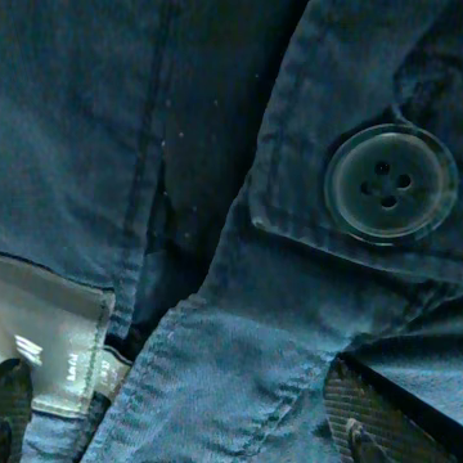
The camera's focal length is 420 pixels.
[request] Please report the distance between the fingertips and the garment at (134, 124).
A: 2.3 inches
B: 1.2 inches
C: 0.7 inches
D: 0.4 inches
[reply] A
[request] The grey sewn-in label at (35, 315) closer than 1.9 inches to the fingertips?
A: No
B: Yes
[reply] B
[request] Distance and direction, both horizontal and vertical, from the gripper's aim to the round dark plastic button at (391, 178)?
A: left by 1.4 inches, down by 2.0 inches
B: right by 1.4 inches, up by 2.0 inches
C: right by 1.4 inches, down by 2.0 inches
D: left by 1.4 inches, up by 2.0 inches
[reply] B
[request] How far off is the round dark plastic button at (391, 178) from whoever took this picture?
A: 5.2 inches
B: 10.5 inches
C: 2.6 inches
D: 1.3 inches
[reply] C
